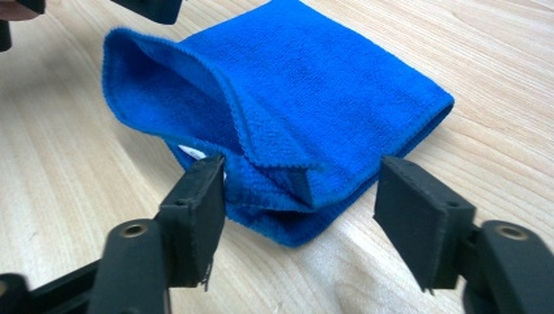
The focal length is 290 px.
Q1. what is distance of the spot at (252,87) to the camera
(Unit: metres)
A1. It's roughly 0.174 m from the lens.

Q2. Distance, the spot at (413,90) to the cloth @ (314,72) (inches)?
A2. I get 2.2 in.

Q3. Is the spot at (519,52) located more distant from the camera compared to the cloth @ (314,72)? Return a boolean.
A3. true

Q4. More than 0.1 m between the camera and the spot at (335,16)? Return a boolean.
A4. true

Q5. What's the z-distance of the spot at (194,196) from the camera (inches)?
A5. Maybe 2.8 in.

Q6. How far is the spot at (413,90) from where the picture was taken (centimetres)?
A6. I'd say 15.1 cm.

